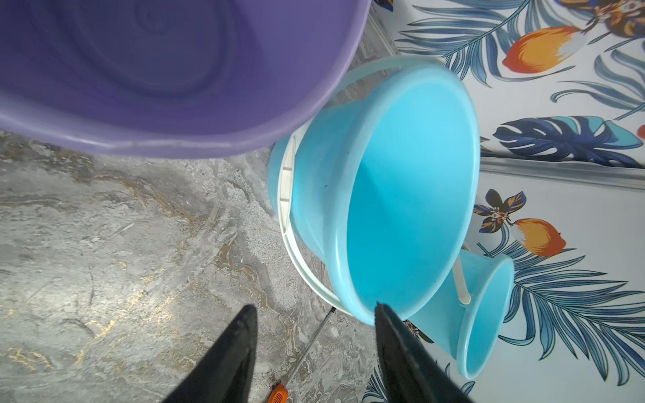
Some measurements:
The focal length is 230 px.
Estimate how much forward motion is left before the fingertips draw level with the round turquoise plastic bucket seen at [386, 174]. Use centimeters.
23.5 cm in the pointing direction.
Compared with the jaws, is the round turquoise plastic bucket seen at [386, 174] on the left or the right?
Right, as far as I can tell.
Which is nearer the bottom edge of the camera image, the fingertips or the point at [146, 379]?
The point at [146, 379] is nearer the bottom of the camera image than the fingertips.
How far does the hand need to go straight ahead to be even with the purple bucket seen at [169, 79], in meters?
The purple bucket seen at [169, 79]: 0.181 m.
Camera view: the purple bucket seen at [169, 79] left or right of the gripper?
Going by the photo, left.
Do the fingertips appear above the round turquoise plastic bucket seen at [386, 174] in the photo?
No.
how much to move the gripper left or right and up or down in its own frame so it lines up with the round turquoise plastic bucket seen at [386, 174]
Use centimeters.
Move the gripper 9.5 cm right and 3.2 cm down.
